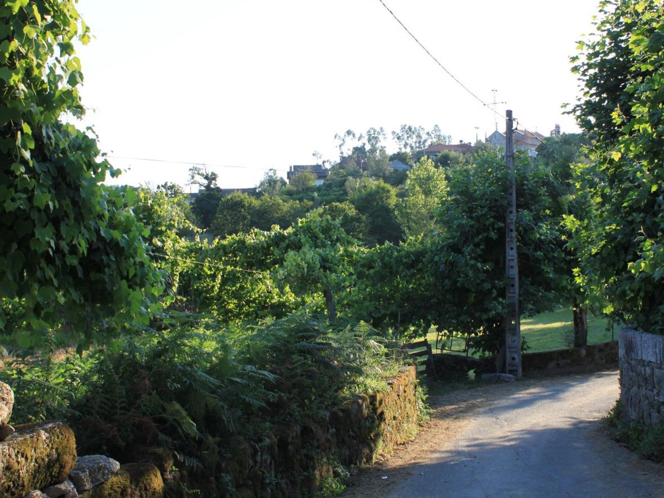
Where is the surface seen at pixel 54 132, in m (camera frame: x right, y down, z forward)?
(-1.95, -0.82, 5.28)

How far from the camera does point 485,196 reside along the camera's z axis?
76.7 feet

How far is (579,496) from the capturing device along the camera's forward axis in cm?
837

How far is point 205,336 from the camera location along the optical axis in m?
8.21

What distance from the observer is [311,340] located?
10.3 metres

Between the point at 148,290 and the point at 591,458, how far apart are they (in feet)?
24.6

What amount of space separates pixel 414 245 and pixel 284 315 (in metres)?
4.79

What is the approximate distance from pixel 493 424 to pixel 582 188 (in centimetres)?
511

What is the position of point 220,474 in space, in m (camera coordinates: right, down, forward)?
(-1.02, 2.07, 6.80)

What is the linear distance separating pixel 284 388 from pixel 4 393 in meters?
4.72

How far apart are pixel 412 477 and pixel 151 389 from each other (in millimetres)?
4768

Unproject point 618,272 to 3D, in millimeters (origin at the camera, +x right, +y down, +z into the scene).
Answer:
(5067, 423, 12758)

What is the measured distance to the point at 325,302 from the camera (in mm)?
22965

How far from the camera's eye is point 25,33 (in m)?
4.55

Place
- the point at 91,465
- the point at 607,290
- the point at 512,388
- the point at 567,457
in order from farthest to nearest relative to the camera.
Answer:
1. the point at 512,388
2. the point at 607,290
3. the point at 567,457
4. the point at 91,465

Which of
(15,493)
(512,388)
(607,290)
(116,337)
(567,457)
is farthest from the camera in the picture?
(512,388)

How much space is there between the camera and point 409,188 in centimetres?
7002

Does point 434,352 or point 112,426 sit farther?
point 434,352

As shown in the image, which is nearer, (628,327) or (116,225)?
(116,225)

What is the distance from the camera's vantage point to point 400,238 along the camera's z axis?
7206 cm

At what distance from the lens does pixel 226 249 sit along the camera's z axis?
24.6 m

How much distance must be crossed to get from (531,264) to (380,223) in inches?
2017

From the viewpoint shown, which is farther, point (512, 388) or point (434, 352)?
point (434, 352)
